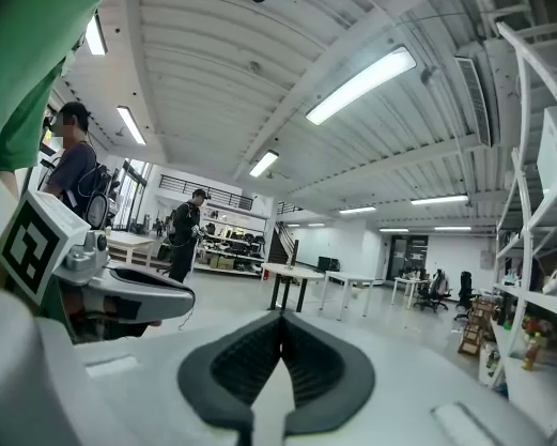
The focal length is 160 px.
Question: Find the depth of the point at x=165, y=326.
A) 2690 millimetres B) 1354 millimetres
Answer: B

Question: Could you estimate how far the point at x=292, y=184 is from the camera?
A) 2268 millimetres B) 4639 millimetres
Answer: B

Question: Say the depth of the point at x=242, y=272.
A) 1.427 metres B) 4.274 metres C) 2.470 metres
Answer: B

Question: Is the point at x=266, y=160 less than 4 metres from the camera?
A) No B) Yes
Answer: B

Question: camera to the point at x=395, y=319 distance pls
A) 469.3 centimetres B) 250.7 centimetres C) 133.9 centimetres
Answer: B

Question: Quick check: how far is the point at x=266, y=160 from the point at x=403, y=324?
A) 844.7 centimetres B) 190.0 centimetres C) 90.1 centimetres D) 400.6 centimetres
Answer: D

